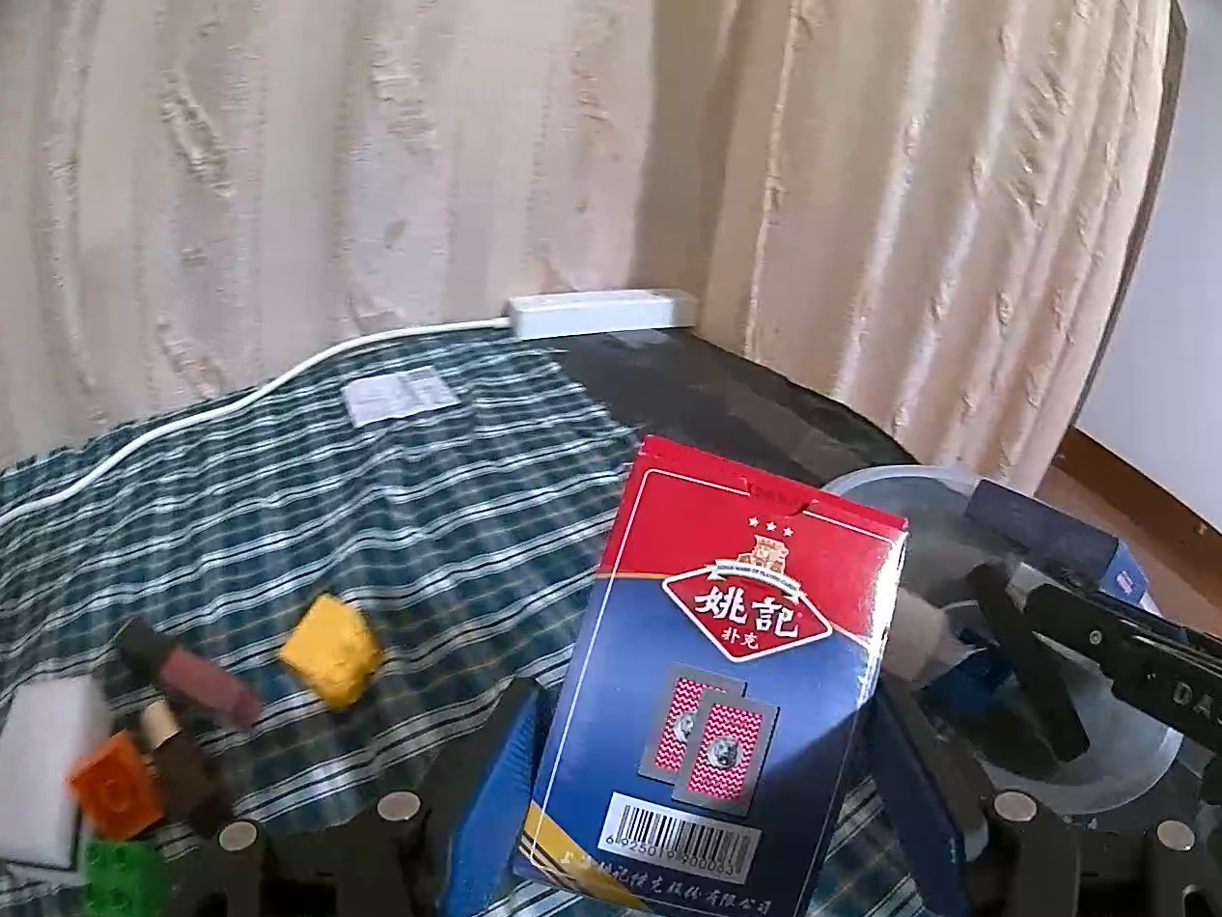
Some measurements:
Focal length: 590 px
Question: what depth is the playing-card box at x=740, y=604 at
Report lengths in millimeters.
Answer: Around 108 mm.

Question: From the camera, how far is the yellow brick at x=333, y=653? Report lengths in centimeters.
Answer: Roughly 18.2 cm from the viewpoint.

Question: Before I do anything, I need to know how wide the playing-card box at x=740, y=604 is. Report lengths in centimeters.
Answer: The playing-card box at x=740, y=604: about 5.4 cm.

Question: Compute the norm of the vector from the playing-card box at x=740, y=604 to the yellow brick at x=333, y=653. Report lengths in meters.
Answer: The distance is about 0.161 m.

